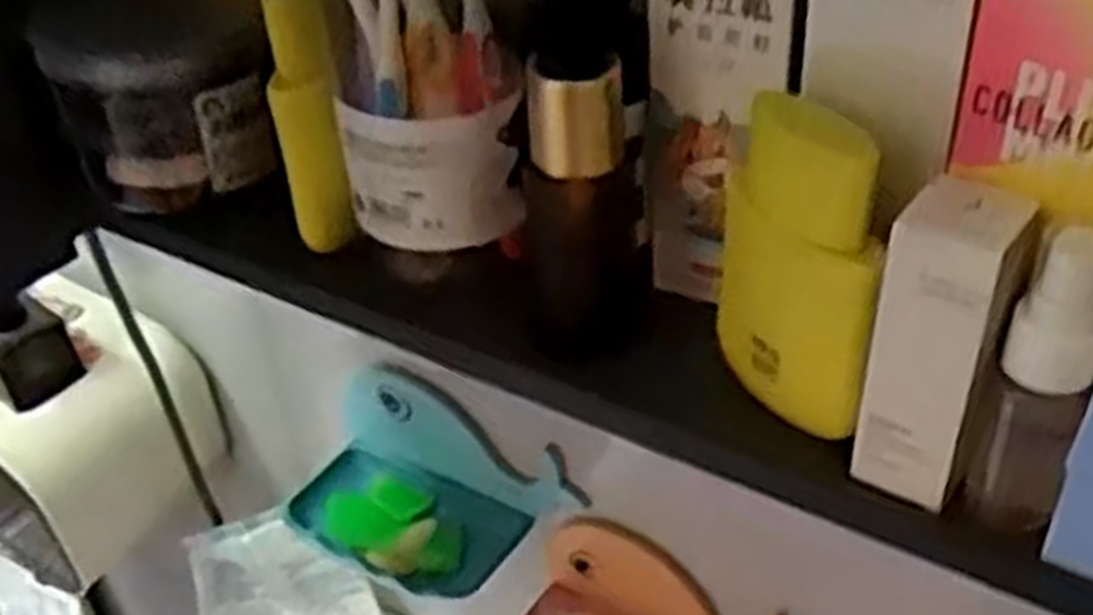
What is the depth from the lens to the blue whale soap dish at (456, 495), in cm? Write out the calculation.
Edge pixels: (348, 386), (589, 507)
Physical span parallel to the image plane ≈ 14.3 cm
Span in the image = √((589 - 348)² + (507 - 386)²) = 270 px
Focal length ≈ 1210 px
Distance = focal length · physical span / span in the image = 1210 · 14.3 / 270 = 64.1 cm
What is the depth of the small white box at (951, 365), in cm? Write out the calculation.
Edge pixels: (979, 183), (883, 493)
Physical span parallel to the image plane ≈ 9.0 cm
Span in the image = √((979 - 883)² + (493 - 183)²) = 325 px
Distance = focal length · physical span / span in the image = 1210 · 9.0 / 325 = 33.5 cm
